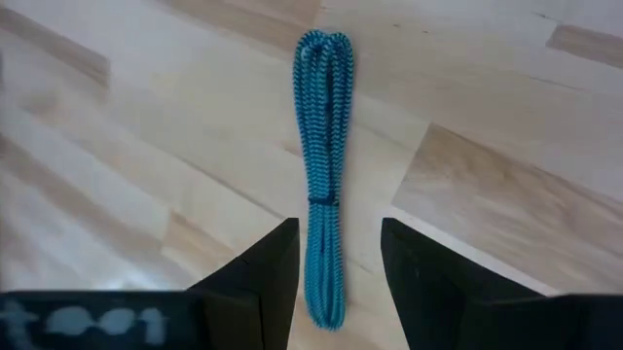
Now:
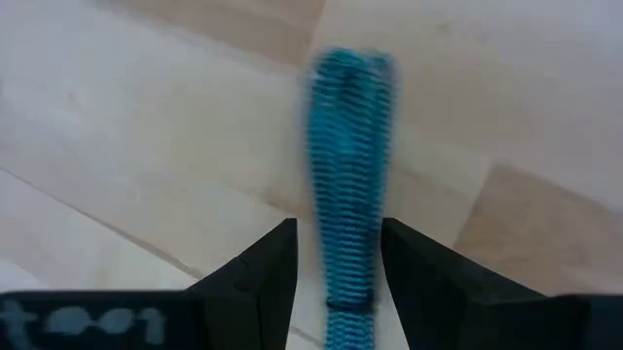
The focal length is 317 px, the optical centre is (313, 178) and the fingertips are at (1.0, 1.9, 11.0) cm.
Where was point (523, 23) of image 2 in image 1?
[452, 23]
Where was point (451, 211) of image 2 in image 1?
[401, 156]
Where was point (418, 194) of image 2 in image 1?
[378, 145]
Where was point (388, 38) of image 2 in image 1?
[358, 31]
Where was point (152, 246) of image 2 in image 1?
[217, 177]
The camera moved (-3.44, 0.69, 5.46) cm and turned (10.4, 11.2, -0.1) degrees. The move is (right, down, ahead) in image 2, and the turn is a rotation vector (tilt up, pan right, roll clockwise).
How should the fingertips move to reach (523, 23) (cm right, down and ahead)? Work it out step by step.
In image 1: (452, 23)
Lens distortion: small
With the camera's turn undone = (452, 23) rotated by (-10.4, -11.2, 0.1) degrees = (377, 96)
Disparity in x = 377 − 523 = -146 px
Pixels from centre = 377 − 313 = 64 px
Depth = (focal length × move right − pixels from centre × move ahead) ÷ disparity = (317 × (-3.44) − 64 × 5.46) ÷ (-146) = (-1090.48 − 349.44) ÷ (-146) = -1439.92 ÷ (-146) = 9.9 cm
Right of the camera = (x − centre x) × depth ÷ focal length = (523 − 313) × 9.9 ÷ 317 = 6.6 cm
Down from the camera = (y − centre y) × depth ÷ focal length = (23 − 178) × 9.9 ÷ 317 = -4.8 cm
Offset = (right, down, depth) − fingertips = (6.6, -4.8, 9.9) − (1.0, 1.9, 11.0) = (5.6, -6.7, -1.1) cm
Between the fingers? no
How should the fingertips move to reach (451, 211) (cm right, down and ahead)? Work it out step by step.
In image 1: (401, 156)
Lens distortion: small
With the camera's turn undone = (401, 156) rotated by (-10.4, -11.2, 0.1) degrees = (337, 214)
Disparity in x = 337 − 451 = -114 px
Pixels from centre = 337 − 313 = 24 px
Depth = (focal length × move right − pixels from centre × move ahead) ÷ disparity = (317 × (-3.44) − 24 × 5.46) ÷ (-114) = (-1090.48 − 131.04) ÷ (-114) = -1221.52 ÷ (-114) = 10.7 cm
Right of the camera = (x − centre x) × depth ÷ focal length = (451 − 313) × 10.7 ÷ 317 = 4.7 cm
Down from the camera = (y − centre y) × depth ÷ focal length = (211 − 178) × 10.7 ÷ 317 = 1.1 cm
Offset = (right, down, depth) − fingertips = (4.7, 1.1, 10.7) − (1.0, 1.9, 11.0) = (3.7, -0.8, -0.3) cm
Between the fingers? maybe
